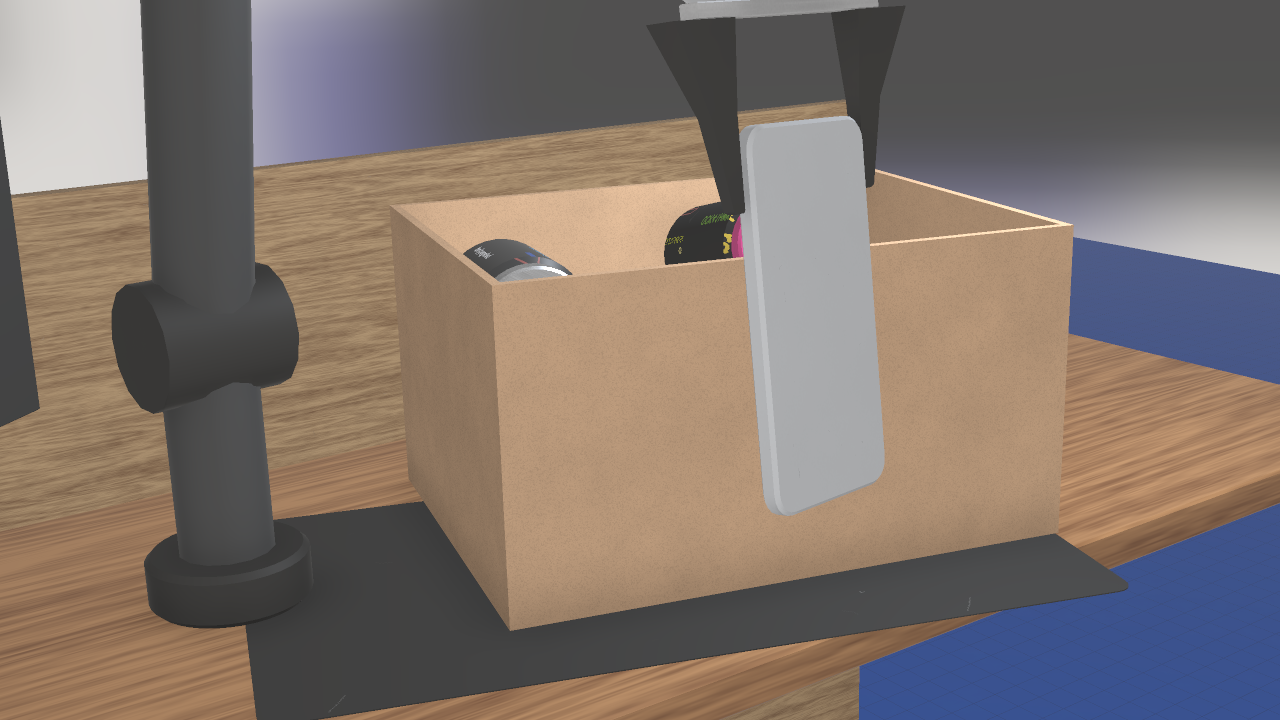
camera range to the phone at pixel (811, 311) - 57.7 centimeters
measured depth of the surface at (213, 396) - 96.2 centimeters
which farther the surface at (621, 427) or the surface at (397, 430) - The surface at (397, 430)
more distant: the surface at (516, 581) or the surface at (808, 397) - The surface at (516, 581)
